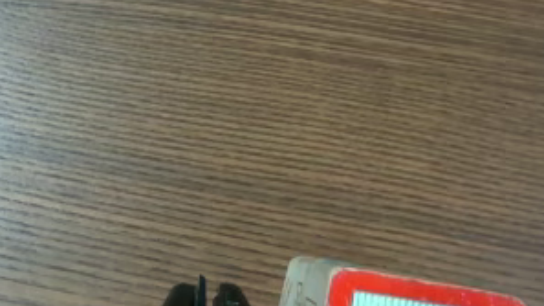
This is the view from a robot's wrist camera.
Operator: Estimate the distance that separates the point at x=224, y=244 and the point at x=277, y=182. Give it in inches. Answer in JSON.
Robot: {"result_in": 1.0}
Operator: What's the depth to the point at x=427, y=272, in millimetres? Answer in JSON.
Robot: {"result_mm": 185}
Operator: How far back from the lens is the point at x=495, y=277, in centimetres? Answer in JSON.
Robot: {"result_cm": 18.6}
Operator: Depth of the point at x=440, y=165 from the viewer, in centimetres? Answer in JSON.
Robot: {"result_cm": 19.1}
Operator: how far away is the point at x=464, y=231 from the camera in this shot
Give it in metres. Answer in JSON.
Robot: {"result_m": 0.188}
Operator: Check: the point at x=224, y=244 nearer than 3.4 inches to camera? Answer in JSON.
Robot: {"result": false}
